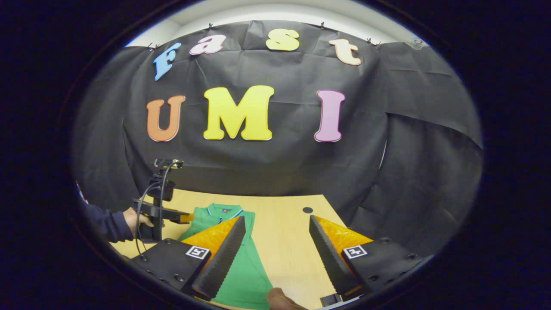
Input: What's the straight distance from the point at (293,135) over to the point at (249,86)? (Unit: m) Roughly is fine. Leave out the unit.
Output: 0.35
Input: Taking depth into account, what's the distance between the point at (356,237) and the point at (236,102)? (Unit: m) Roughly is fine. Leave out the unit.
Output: 0.70
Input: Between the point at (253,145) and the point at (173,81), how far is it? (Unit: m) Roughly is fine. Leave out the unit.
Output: 0.67
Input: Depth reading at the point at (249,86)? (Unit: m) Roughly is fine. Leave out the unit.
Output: 0.59
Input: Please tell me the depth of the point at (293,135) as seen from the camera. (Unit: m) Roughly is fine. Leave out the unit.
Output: 0.67
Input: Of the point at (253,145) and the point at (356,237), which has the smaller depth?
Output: point at (356,237)
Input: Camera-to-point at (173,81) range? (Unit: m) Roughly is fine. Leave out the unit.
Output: 0.50
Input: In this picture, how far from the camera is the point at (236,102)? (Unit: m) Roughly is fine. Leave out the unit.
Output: 0.60
